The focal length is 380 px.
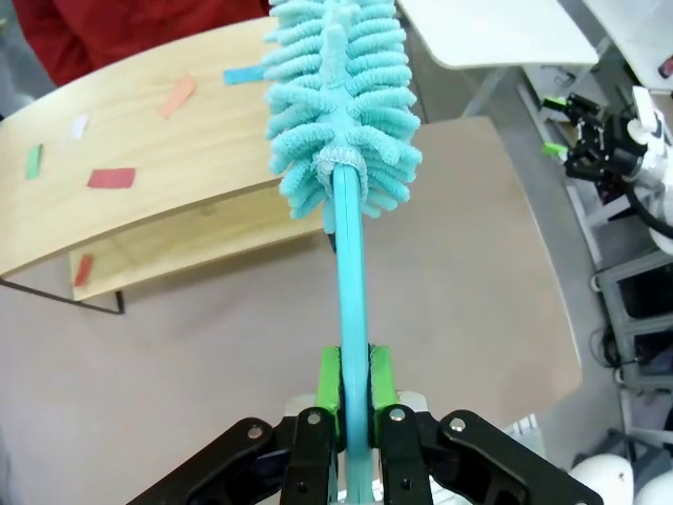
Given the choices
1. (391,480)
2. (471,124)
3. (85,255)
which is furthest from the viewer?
(471,124)

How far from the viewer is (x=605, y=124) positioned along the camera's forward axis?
1.493 ft

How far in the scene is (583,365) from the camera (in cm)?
159.1

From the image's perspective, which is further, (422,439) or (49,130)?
(49,130)

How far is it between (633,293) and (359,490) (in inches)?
79.57

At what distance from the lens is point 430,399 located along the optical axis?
61.3cm

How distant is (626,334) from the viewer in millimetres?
1483

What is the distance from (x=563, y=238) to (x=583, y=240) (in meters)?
0.145

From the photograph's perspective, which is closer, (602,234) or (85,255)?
(85,255)

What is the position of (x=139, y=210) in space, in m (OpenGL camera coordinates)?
(-0.174, 0.042, -0.295)

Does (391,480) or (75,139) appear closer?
(391,480)

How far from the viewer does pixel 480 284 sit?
66.5cm

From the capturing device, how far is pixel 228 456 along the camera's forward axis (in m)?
0.088

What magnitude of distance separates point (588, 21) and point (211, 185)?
7.547ft

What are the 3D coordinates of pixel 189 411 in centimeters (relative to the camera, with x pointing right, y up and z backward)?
(-25.4, -25.5, -57.1)

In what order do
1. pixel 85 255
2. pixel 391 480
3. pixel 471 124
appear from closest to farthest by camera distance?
pixel 391 480 < pixel 85 255 < pixel 471 124

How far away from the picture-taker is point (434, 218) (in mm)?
686

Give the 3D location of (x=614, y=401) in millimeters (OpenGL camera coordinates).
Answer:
(1457, -756, -1569)

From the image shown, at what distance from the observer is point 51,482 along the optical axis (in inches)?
19.58

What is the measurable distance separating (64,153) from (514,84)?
2238 mm

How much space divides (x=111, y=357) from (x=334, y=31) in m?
0.653

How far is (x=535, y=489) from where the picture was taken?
7.0 centimetres

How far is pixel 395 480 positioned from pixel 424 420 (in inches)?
1.14
